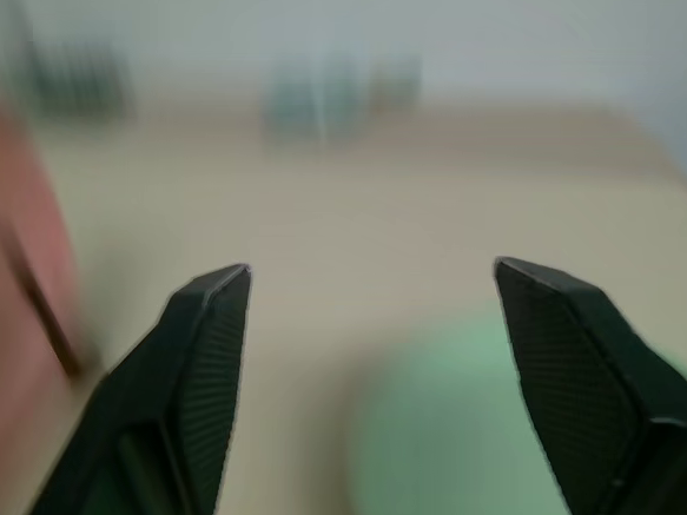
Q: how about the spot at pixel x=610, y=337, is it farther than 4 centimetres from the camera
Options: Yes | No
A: Yes
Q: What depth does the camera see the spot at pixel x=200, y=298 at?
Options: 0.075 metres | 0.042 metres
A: 0.075 metres
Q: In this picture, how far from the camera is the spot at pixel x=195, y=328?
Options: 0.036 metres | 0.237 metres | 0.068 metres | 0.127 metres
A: 0.068 metres
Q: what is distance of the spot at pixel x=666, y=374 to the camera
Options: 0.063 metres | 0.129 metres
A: 0.063 metres
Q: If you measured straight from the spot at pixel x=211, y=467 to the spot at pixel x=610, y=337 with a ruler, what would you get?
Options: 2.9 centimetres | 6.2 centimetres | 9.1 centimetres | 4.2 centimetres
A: 6.2 centimetres
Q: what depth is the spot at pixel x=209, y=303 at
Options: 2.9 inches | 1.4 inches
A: 2.9 inches
